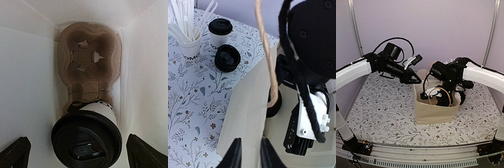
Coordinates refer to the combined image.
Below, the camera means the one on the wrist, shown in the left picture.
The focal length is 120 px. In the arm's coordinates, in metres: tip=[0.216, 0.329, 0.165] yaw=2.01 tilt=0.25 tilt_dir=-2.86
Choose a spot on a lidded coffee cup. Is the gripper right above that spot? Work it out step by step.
Lidded coffee cup: at (86, 134)
Where the gripper would land: (76, 134)
Offset right in the picture: about 0.009 m
Offset up in the picture: about 0.000 m
Picture right, in the arm's axes = (cos(yaw), sin(yaw)) = (cos(2.01), sin(2.01)) = (-0.425, 0.905)
Picture up, in the arm's axes = (-sin(yaw), cos(yaw)) = (-0.905, -0.425)
Move = offset right * picture right + offset up * picture up = 0.009 * (-0.425, 0.905) + 0.000 * (-0.905, -0.425) = (-0.004, 0.008) m
New position = tip + move = (0.216, 0.329) + (-0.004, 0.008) = (0.212, 0.337) m
Distance to move = sqrt((-0.004)^2 + 0.008^2) = 0.009 m
Lined up (within 0.02 m)? 0.009 < 0.02, so yes
